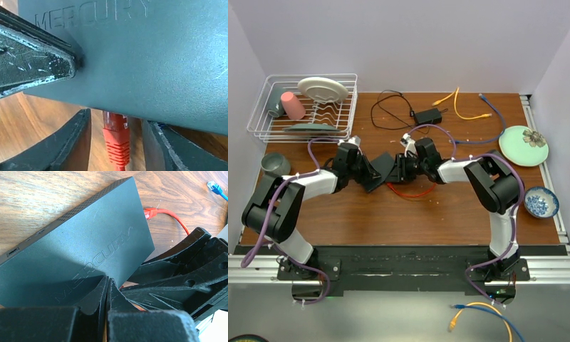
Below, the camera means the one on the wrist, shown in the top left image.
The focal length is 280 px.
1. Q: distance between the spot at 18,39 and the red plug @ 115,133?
around 6.9 centimetres
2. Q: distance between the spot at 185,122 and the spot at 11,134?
around 23.8 centimetres
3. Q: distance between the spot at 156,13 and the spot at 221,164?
around 6.3 centimetres
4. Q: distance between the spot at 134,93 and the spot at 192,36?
around 3.8 centimetres
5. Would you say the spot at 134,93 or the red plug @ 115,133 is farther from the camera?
the red plug @ 115,133
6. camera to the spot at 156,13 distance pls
around 11.0 centimetres
